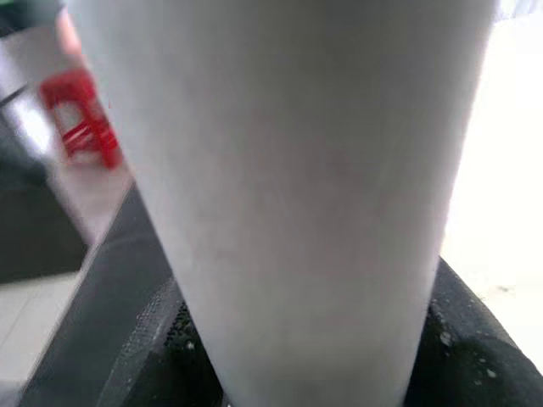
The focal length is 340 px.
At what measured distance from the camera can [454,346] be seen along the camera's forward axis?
0.187ft

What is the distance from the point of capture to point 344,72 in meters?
0.04

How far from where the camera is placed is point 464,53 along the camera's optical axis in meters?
0.04

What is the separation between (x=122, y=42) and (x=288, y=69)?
20 millimetres

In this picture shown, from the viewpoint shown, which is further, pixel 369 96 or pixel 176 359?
pixel 176 359

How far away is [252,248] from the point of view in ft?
0.16

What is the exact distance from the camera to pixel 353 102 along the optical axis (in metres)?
0.04

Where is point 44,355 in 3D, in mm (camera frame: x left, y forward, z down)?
(133, 202, 93)

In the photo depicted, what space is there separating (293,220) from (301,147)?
11 millimetres

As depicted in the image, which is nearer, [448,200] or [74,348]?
[448,200]

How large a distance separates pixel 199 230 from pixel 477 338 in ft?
0.16

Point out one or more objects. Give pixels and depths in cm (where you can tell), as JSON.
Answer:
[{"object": "red stool", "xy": [81, 118]}, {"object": "leg", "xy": [297, 169], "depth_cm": 4.2}]

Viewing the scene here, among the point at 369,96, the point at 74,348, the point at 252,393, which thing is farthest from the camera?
the point at 74,348

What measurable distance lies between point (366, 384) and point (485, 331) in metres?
0.02

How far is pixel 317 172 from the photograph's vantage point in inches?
1.68

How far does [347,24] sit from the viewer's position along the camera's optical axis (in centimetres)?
3.5

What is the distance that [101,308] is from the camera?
0.23m

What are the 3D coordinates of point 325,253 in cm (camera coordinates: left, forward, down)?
(-0.8, 4.9, 0.8)
